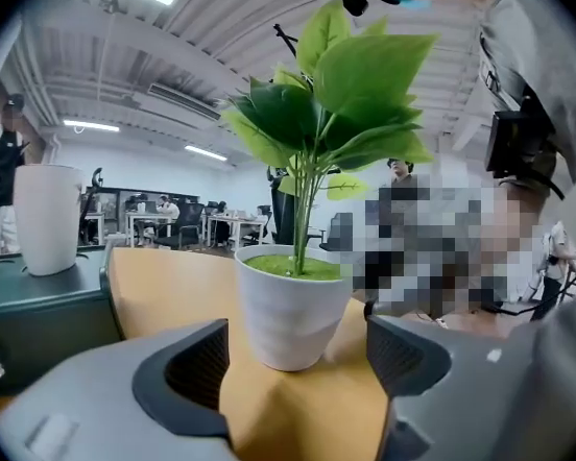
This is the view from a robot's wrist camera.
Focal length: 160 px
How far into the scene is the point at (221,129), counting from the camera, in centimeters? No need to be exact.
363
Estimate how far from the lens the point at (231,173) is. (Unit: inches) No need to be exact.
203
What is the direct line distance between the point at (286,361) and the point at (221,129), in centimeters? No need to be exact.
478
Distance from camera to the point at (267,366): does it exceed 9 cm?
Yes.
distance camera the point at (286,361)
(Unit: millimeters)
103
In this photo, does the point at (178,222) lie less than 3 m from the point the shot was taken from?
Yes.
